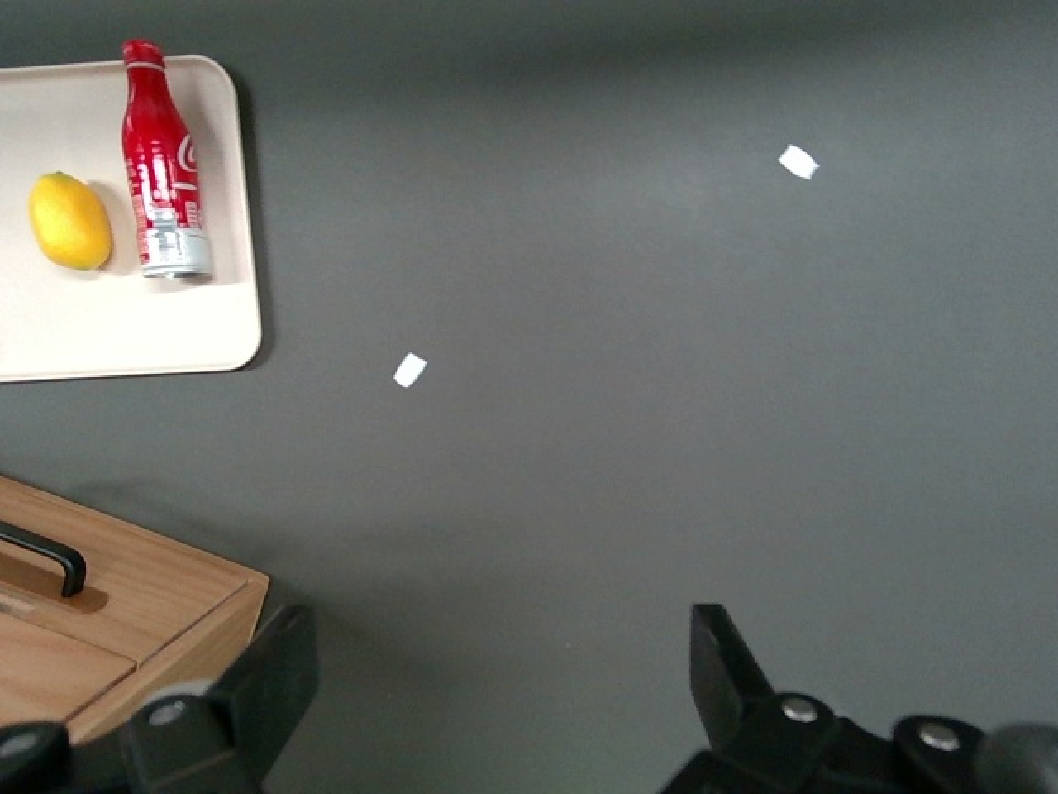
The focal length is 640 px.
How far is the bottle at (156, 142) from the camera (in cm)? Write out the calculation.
Physical size ≈ 18.9 cm
Opposite edges: (140, 40), (178, 277)
Size in pixels = √((178 − 140)² + (277 − 40)²) = 240 px
Distance from the camera = focal length × physical size / size in pixels = 640 × 18.9 / 240 = 50.4 cm
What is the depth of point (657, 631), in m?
0.59
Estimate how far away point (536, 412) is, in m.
0.57
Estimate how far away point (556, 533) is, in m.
0.58
